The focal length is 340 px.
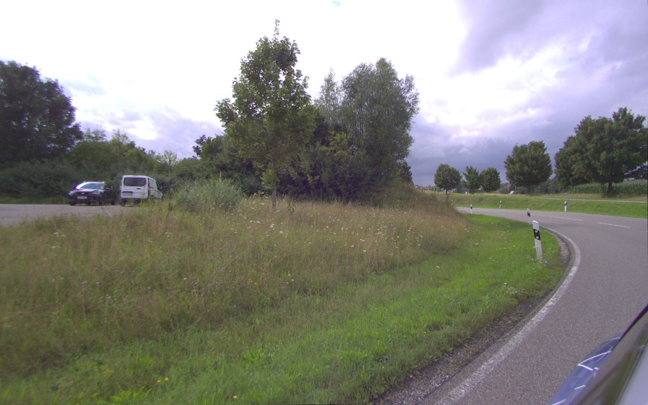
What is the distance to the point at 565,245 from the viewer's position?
11.6 meters

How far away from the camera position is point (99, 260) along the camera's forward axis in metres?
5.23

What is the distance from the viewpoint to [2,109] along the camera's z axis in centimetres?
2608

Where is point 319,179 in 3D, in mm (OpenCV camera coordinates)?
(4, -1259, 23361)

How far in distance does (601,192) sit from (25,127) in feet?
220

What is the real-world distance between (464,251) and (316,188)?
13.6 meters

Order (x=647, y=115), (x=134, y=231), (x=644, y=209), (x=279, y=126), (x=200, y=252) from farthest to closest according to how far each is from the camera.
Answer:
(x=647, y=115) → (x=644, y=209) → (x=279, y=126) → (x=134, y=231) → (x=200, y=252)

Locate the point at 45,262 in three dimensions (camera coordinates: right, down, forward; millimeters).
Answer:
(-4058, 905, 4948)

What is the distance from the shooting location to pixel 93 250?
5756 mm

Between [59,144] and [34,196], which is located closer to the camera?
[34,196]

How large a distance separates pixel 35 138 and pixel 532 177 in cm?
6742

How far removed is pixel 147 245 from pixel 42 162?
31030 mm

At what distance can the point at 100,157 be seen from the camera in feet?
101

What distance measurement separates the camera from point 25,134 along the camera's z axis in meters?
27.0

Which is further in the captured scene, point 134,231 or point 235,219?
point 235,219

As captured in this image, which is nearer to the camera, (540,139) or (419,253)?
(419,253)

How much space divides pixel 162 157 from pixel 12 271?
102ft

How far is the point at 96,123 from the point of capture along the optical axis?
103 feet

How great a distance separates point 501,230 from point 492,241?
5.18 metres

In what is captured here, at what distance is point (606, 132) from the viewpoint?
3923 centimetres

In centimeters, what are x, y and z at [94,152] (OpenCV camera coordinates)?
(-2057, -403, 3059)

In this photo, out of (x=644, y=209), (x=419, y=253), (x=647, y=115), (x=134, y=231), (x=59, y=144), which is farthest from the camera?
(x=647, y=115)

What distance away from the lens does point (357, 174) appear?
21.5 meters
